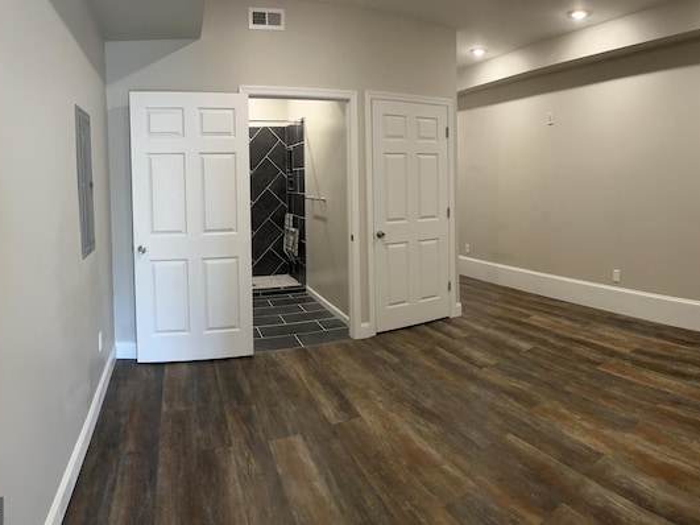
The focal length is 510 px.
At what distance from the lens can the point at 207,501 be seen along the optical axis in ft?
7.06

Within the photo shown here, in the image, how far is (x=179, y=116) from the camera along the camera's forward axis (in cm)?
376

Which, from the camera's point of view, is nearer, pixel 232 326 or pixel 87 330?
pixel 87 330

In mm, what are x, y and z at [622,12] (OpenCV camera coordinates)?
(2445, -2240, 4589)

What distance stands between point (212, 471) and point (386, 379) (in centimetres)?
149

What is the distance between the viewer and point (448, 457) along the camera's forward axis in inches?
99.2

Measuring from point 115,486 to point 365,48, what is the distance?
12.3 feet

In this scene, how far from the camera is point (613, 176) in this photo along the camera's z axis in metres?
5.22

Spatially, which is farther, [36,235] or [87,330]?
[87,330]

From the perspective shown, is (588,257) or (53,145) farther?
(588,257)

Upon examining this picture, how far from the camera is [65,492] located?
208 cm

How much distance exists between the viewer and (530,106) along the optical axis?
609 cm

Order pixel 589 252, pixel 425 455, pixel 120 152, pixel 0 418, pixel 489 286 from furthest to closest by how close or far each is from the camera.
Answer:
pixel 489 286
pixel 589 252
pixel 120 152
pixel 425 455
pixel 0 418

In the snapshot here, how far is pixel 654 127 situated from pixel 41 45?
498 cm

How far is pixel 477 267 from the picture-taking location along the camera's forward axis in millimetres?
7127

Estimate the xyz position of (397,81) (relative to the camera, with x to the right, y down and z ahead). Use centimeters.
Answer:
(42, -163, 455)

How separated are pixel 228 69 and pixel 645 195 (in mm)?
4031

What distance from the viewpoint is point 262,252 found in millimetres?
7281

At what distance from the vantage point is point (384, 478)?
2.34 m

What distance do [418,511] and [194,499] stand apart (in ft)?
3.13

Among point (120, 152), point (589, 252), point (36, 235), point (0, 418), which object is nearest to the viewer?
point (0, 418)

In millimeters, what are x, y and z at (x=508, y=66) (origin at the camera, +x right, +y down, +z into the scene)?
(1839, -2278, 5928)

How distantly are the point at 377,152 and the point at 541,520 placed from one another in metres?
3.20
